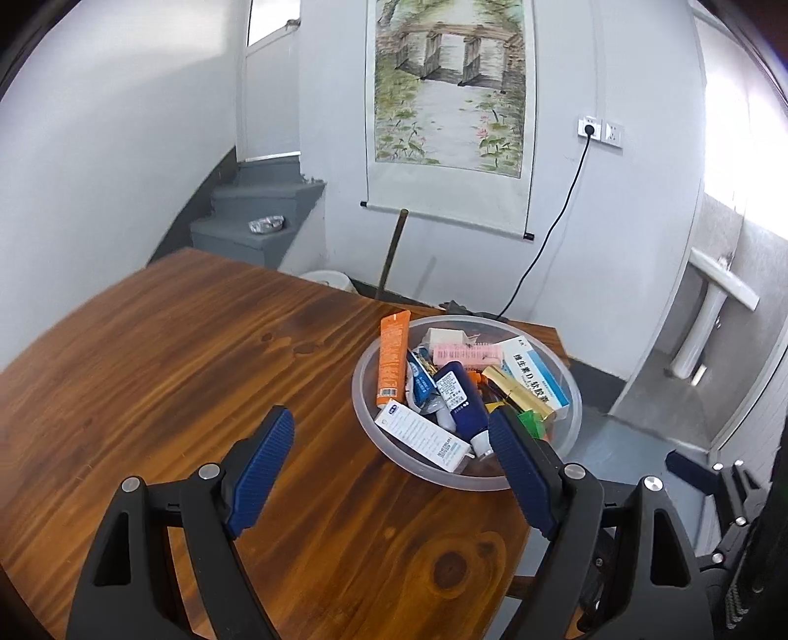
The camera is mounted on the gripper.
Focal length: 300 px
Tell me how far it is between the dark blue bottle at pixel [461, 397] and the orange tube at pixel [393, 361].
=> 0.079 m
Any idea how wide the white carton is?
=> 0.025 m
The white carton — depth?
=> 0.209 m
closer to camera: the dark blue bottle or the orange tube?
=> the dark blue bottle
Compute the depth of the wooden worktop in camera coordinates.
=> 0.312 m
